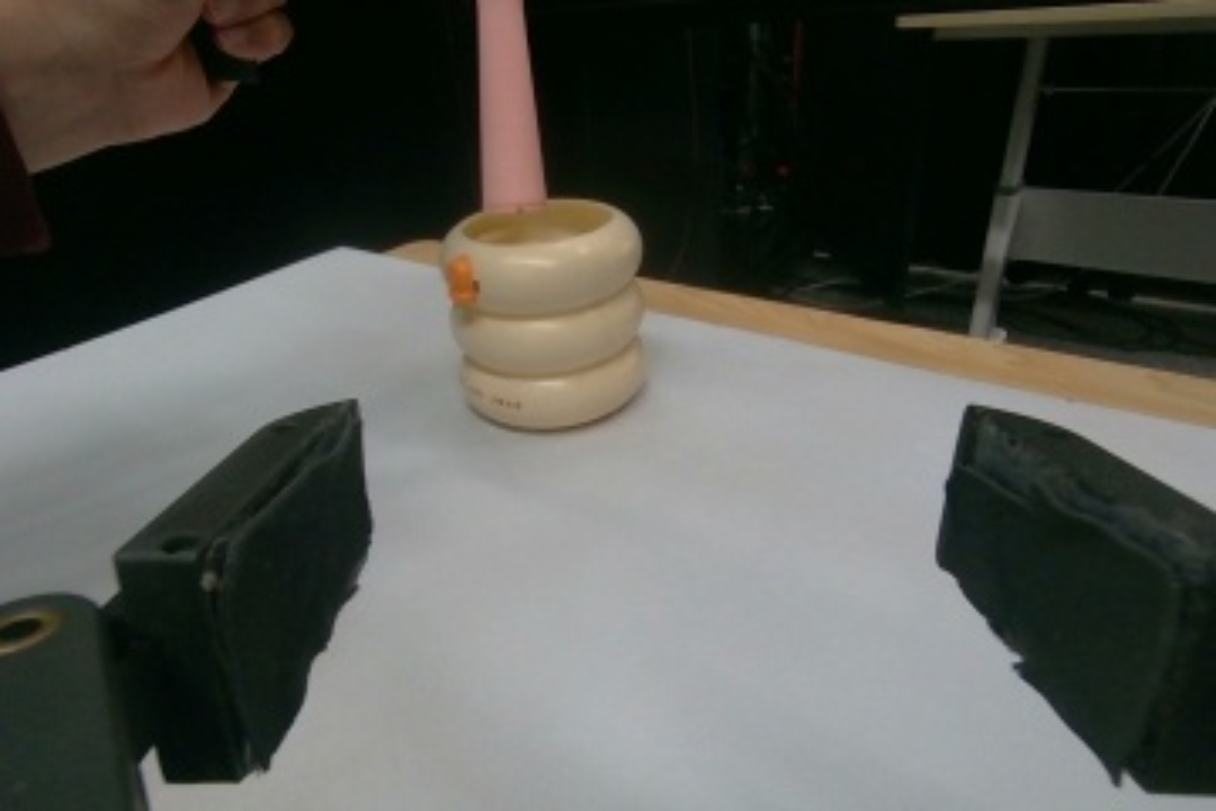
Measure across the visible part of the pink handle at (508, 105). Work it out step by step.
Physical span: about 2.5 cm
Edges: (482, 106), (536, 105)
Span in the image = sqrt((536 - 482)^2 + (106 - 105)^2) = 54 px
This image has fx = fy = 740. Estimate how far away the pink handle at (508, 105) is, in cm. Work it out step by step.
Distance from the camera = focal length * physical span / span in the image = 740 * 2.5 / 54 = 34.3 cm
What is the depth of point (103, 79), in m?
0.248
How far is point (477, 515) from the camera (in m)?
0.330
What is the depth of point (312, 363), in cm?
48.3
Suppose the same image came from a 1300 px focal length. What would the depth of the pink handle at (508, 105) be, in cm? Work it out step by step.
Distance from the camera = focal length * physical span / span in the image = 1300 * 2.5 / 54 = 60.2 cm
